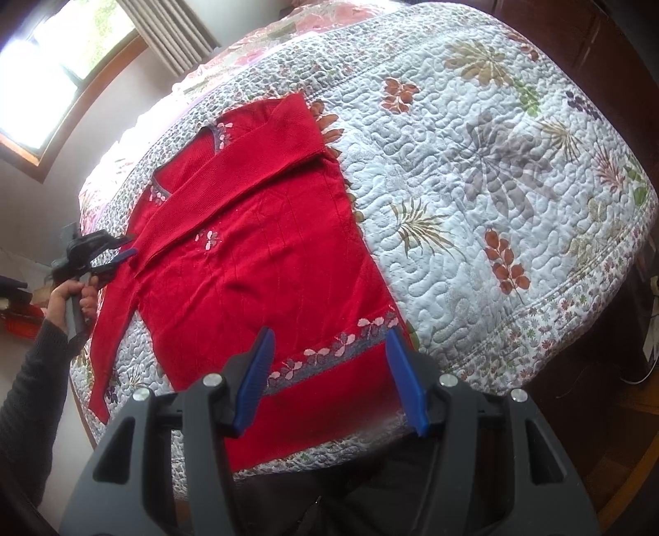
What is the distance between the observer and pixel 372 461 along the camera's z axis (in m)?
0.324

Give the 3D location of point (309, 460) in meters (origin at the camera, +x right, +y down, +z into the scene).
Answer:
(-0.033, 0.293, 0.309)

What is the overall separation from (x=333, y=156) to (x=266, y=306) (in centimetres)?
23.0

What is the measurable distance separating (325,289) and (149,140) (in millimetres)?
1208

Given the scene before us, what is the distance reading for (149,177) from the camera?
0.410 m

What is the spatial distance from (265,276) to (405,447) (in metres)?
0.346

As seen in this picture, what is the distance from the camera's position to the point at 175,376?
34.2 cm

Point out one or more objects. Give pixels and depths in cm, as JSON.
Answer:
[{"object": "quilt", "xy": [473, 164], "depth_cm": 31.1}]

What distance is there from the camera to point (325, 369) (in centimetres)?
29.3

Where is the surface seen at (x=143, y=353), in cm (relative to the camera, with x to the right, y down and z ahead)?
(-36.5, 16.2, 37.4)

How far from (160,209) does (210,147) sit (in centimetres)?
15.1

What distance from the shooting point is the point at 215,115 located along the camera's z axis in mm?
380

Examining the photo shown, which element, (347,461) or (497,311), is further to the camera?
(347,461)

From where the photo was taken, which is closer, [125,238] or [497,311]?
[497,311]

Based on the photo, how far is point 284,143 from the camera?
35.9 cm

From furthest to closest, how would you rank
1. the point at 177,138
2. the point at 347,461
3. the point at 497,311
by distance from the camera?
the point at 177,138 → the point at 347,461 → the point at 497,311

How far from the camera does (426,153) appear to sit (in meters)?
0.331

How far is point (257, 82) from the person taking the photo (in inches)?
14.48
